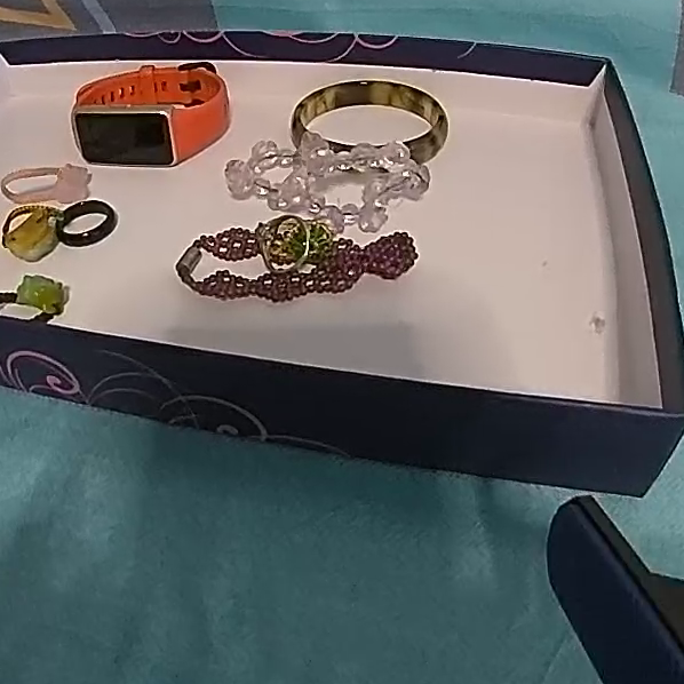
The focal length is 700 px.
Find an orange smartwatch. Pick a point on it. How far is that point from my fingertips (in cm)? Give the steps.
Where the fingertips would meet: at (265, 509), depth: about 12.9 cm
Orange smartwatch: at (151, 116), depth: about 25.2 cm
Forward = object depth - fingertip depth = 25.2 - 12.9 = 12.3 cm
Right of the fingertips: about -4.2 cm
Down from the fingertips: about -11.1 cm
Total distance = sqrt(forward^2 + right^2 + down^2) = sqrt(12.3^2 + (-4.2)^2 + (-11.1)^2) = 17.1 cm
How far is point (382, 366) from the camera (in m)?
0.18
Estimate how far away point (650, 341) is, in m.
0.16
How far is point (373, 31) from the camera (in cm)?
34.7
